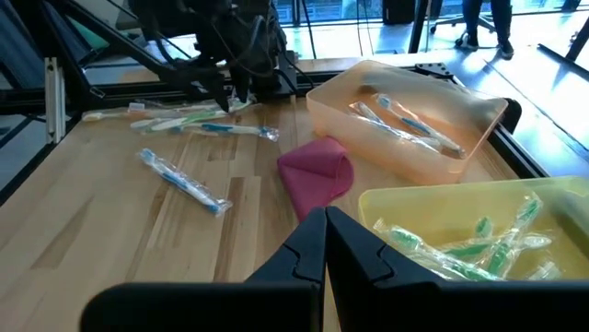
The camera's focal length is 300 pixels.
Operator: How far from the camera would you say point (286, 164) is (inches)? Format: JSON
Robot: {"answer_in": 16.8}
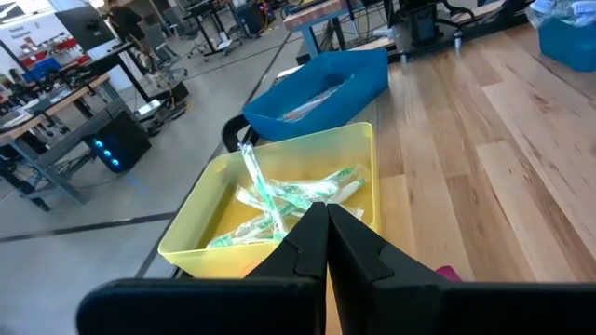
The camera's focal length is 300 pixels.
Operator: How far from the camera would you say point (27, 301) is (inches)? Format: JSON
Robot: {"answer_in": 80.0}
